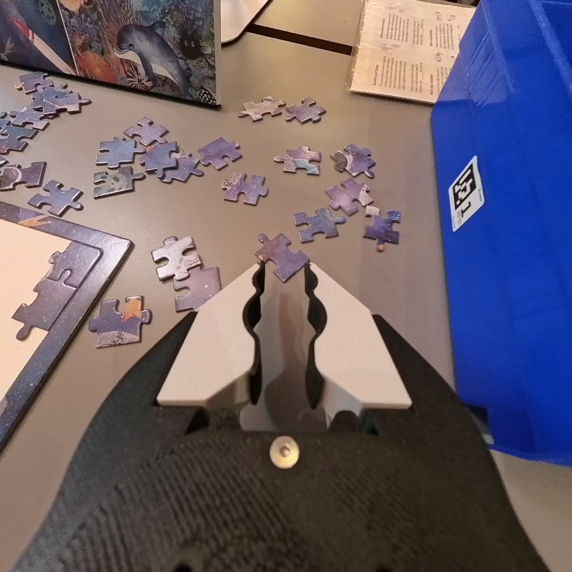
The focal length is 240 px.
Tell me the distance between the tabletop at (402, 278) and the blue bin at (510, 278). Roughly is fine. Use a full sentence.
The distance of the tabletop at (402, 278) from the blue bin at (510, 278) is about 7 cm.
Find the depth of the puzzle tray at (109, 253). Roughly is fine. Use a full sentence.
Along the camera's viewing axis, the puzzle tray at (109, 253) is 18 cm out.
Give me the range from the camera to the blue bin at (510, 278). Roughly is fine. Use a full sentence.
The depth of the blue bin at (510, 278) is 11 cm.
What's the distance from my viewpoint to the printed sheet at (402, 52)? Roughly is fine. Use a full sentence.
The printed sheet at (402, 52) sits 28 cm from the camera.
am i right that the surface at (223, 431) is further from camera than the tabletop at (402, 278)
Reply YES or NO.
NO
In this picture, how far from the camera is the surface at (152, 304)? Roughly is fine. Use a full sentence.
The surface at (152, 304) lies at roughly 16 cm from the camera.
